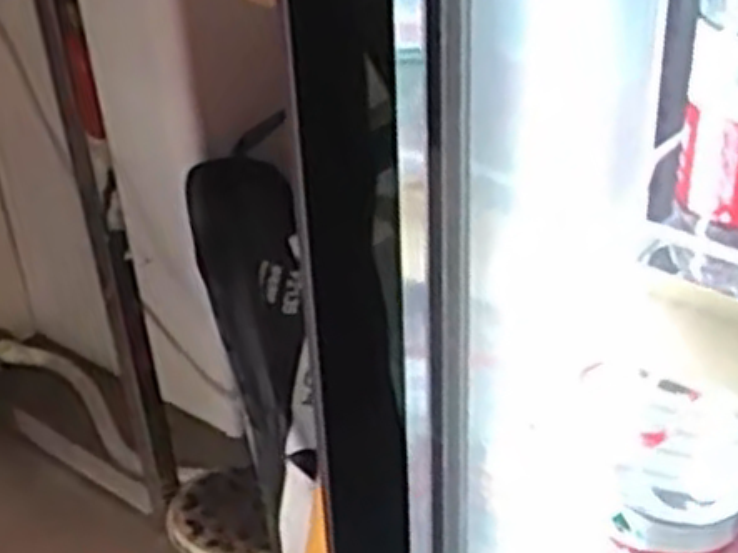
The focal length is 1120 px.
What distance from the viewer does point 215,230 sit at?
3.174ft

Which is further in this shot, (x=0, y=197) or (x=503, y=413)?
(x=0, y=197)

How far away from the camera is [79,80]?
84.2 centimetres

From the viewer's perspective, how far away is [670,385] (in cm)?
56.8

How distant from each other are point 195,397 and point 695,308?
751 mm

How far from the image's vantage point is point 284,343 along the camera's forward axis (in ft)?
3.17

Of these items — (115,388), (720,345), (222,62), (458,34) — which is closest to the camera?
(458,34)

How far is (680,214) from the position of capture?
515 mm

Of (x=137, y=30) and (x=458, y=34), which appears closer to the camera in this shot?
(x=458, y=34)

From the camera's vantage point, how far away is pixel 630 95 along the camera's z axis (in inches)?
21.74

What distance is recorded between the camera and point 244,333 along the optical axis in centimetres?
93.8

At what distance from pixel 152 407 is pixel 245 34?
0.34m

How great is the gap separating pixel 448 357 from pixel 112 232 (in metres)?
0.54

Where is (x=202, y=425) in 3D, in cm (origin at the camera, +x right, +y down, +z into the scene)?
(-17.7, 15.9, 120.5)

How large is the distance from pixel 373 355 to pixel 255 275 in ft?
1.81

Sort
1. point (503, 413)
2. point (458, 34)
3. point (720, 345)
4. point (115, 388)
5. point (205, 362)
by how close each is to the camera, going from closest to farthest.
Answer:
1. point (458, 34)
2. point (720, 345)
3. point (503, 413)
4. point (205, 362)
5. point (115, 388)

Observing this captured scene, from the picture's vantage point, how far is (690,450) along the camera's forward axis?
1.968 ft

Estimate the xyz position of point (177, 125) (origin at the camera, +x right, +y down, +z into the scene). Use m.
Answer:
(-0.167, -0.132, 1.000)

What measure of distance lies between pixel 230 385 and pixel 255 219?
204 mm

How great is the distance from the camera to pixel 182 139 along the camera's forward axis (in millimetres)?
1004

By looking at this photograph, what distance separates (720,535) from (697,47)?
0.800 feet

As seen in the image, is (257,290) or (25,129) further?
(25,129)

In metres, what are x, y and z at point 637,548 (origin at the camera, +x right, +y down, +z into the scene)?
(0.137, 0.140, 0.566)
